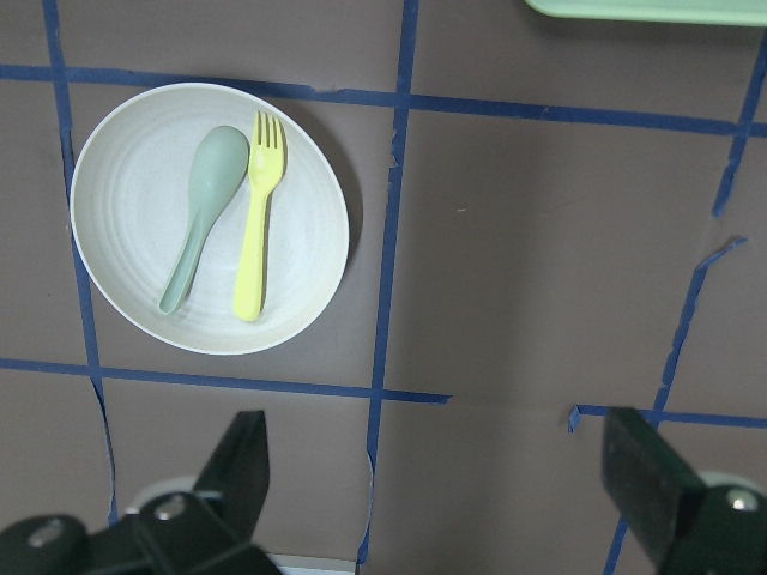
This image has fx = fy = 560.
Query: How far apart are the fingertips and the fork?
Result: about 0.288 m
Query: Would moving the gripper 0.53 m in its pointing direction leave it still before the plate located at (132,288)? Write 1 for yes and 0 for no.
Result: 0
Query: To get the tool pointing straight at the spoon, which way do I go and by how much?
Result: left: 0.160 m and up: 0.036 m
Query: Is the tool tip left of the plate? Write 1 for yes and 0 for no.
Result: 0
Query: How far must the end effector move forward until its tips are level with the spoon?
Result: about 0.259 m
